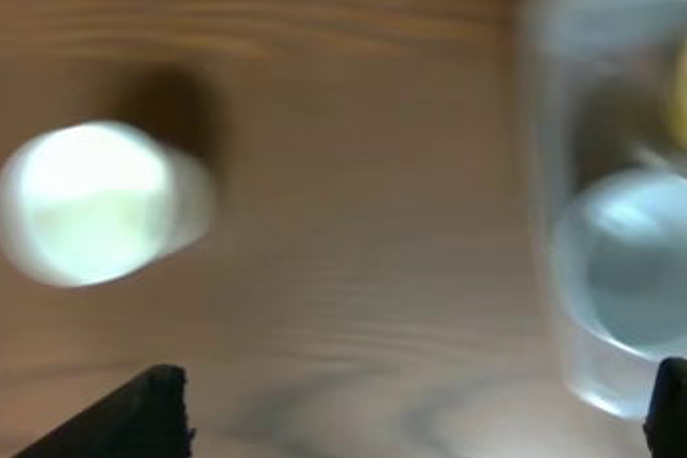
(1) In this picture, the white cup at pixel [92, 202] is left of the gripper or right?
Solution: left
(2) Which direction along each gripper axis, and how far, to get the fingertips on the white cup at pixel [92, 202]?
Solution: 15.9 cm left / 8.8 cm down / 21.5 cm forward
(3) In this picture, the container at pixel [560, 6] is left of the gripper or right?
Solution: right
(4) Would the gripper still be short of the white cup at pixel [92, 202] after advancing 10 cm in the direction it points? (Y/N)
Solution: Y
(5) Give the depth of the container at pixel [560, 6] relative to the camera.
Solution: 37.2 cm
